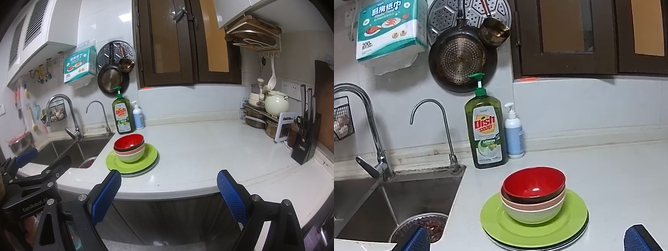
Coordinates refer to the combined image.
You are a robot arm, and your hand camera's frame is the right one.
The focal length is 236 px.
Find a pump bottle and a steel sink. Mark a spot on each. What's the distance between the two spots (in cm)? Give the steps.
Pump bottle: at (514, 134), depth ≈ 71.3 cm
Steel sink: at (375, 205), depth ≈ 64.3 cm
Gap across the image ≈ 50.5 cm
Depth gap = 71.3 − 64.3 = 7.0 cm
Total distance = √(gap across the image² + depth gap²) = √(50.5² + 7.0²) = 51.0 cm
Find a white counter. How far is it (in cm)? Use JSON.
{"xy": [645, 190], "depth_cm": 51.5}
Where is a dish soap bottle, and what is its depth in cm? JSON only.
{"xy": [485, 128], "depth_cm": 65.1}
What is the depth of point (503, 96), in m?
0.731
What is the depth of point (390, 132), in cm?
74.7
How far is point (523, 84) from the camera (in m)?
0.722
